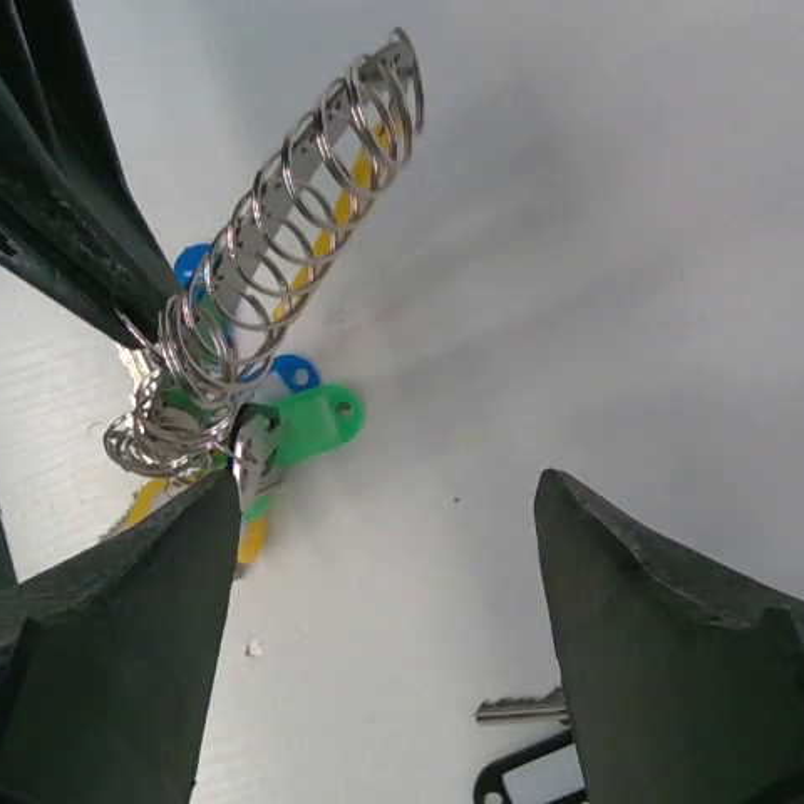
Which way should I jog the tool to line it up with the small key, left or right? Right.
